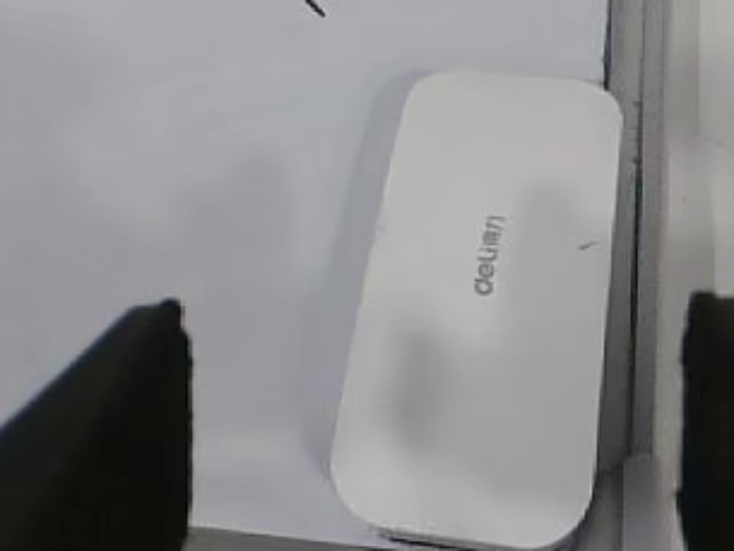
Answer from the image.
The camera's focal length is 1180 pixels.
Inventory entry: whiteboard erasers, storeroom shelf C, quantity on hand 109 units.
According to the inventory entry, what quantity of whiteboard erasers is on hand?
The quantity on hand is 109 units.
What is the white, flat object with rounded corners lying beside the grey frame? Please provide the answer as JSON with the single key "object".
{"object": "whiteboard eraser"}
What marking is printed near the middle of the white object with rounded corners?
The brand name "deli" is printed in grey, followed by Chinese characters.
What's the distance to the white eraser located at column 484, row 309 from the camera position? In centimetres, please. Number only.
28.8
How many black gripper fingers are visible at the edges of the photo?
Two black gripper fingers are visible.
